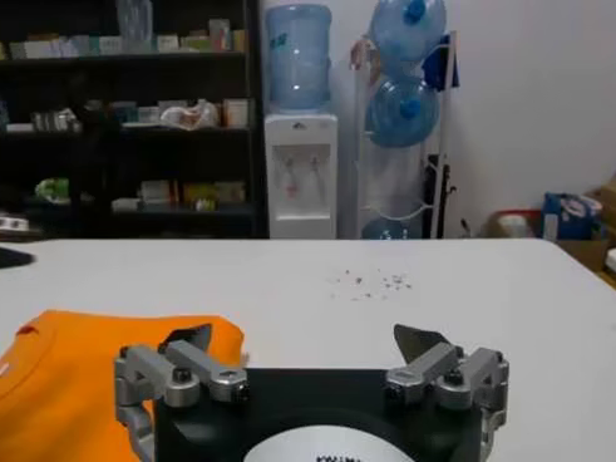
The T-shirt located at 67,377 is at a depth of 40.2 cm.
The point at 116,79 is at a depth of 194.6 cm.
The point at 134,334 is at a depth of 46.2 cm.
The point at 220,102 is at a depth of 199.0 cm.
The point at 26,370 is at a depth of 39.8 cm.
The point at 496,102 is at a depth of 199.4 cm.
